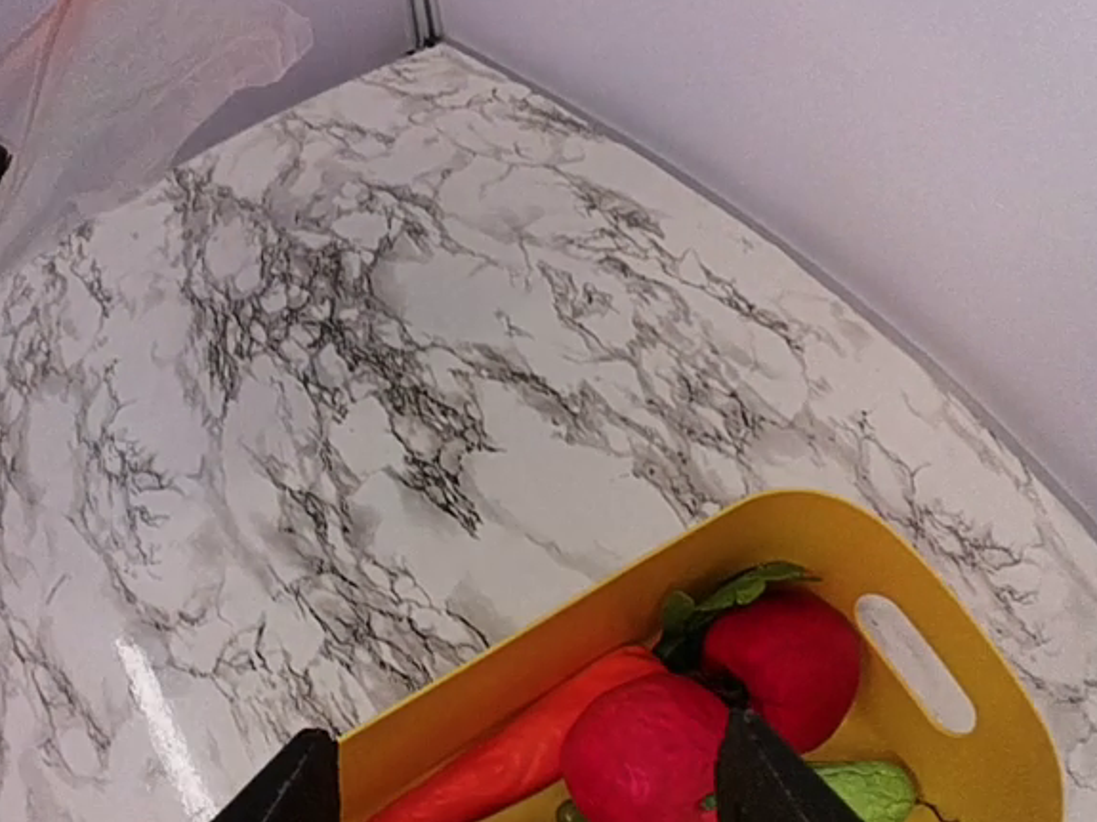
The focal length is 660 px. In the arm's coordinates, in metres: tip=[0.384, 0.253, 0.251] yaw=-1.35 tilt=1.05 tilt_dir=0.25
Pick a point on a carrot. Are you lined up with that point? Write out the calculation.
Carrot: pixel (506, 765)
Going straight down, the gripper lands at: (543, 801)
Offset right in the image ≈ -0.016 m
Offset up in the image ≈ 0.016 m
Image right, in the arm's axes = (cos(yaw), sin(yaw)) = (cos(-1.35), sin(-1.35)) = (0.219, -0.976)
Image up, in the arm's axes = (-sin(yaw), cos(yaw)) = (0.976, 0.219)
Move = offset right · image right + offset up · image up = -0.016 · (0.219, -0.976) + 0.016 · (0.976, 0.219) = (0.012, 0.019) m
Goal = tip + move = (0.384, 0.253) + (0.012, 0.019) = (0.396, 0.272) m
Distance to move = √(0.012² + 0.019²) = 0.022 m
Lined up (within 0.02 m)? 0.022 ≥ 0.02, so no
